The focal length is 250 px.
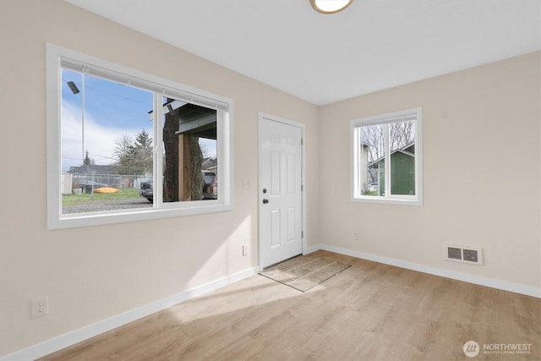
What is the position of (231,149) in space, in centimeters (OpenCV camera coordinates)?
(-47, -37, 297)

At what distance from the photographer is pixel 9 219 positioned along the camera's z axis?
1.64 meters

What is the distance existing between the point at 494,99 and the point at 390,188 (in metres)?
1.56

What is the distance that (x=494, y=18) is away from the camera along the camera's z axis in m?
2.01

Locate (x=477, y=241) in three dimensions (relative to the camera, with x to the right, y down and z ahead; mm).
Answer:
(2394, 705, 2902)

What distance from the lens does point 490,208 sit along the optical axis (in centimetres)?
281

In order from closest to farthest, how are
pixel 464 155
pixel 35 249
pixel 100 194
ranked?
pixel 35 249, pixel 100 194, pixel 464 155

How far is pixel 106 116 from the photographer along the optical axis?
86.6 inches

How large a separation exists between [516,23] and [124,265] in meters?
3.86

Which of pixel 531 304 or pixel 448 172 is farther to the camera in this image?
pixel 448 172

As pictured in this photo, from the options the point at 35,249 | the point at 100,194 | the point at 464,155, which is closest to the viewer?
the point at 35,249

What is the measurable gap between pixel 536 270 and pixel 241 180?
3.27 meters

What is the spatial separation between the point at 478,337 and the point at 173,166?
3.02m

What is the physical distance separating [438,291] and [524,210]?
1.22m

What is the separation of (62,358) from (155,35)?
8.63 feet

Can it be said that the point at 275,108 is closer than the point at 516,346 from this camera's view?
No

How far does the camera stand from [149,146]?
8.02 feet

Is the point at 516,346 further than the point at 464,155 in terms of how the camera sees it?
No

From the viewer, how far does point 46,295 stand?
1.76 m

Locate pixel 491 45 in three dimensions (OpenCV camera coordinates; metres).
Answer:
(2.13, -1.31, 2.42)

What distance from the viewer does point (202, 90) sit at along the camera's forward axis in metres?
2.68

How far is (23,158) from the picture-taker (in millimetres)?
1694

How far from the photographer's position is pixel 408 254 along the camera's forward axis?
3.41 meters
